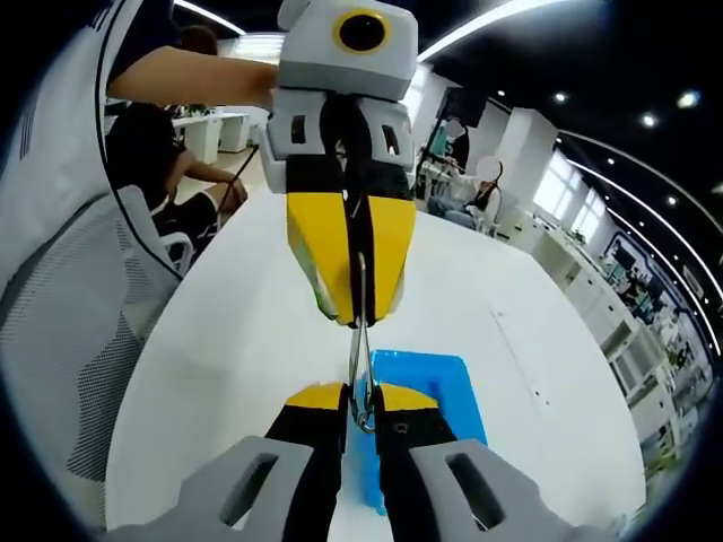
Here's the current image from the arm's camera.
As seen in the photo, which lies farther from the camera: the spot at 536,338 or the table at pixel 236,329? Answer: spot at 536,338
